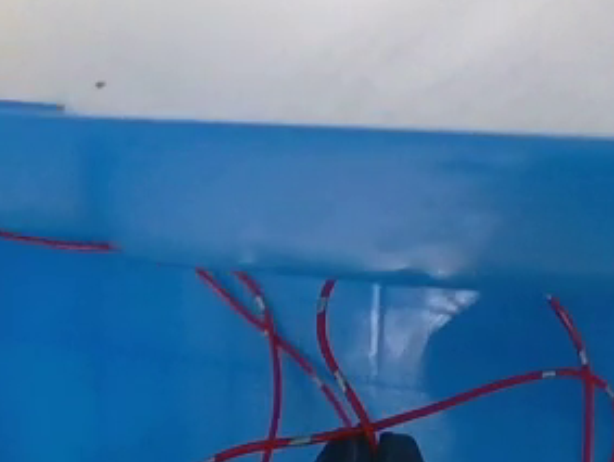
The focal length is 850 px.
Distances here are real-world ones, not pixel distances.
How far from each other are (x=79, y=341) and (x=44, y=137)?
0.14 m

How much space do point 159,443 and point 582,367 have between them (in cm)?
9.8

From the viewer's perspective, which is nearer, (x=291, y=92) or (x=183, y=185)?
(x=183, y=185)

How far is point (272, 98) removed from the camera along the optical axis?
0.598 feet

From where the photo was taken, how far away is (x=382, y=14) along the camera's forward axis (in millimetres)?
172

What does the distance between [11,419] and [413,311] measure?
0.10 meters

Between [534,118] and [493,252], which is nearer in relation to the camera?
[493,252]

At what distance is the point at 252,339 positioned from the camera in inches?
7.31

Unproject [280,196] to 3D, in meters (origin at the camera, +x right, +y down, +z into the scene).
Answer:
(-0.002, -0.002, 0.063)

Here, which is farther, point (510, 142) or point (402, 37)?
point (402, 37)

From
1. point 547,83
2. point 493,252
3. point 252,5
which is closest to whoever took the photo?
point 493,252

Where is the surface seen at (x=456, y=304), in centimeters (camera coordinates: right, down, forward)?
(3.0, 1.5, 16.9)

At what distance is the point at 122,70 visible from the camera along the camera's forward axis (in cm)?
19.4

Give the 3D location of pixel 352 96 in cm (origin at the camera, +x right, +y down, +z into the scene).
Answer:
(1.0, -2.6, 17.6)

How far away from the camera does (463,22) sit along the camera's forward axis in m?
0.17

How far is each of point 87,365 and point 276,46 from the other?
84 millimetres

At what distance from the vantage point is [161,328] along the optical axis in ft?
0.63

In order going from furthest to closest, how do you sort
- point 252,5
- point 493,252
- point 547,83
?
1. point 252,5
2. point 547,83
3. point 493,252

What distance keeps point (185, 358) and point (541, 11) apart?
0.10 m

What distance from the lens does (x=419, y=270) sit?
60mm

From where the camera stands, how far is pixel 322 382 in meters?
0.18

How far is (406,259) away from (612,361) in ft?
0.37

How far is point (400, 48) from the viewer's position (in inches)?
6.74
